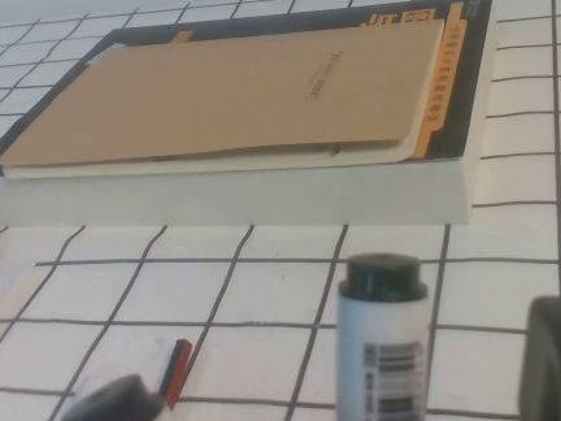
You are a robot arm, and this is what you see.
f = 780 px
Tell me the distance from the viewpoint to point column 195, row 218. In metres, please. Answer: 0.390 m
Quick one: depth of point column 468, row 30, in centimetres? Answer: 42.7 cm
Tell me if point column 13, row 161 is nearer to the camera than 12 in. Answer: no
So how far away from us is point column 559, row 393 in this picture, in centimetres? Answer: 8.9 cm
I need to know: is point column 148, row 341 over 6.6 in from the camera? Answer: yes
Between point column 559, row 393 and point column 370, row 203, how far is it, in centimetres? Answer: 26.5 cm
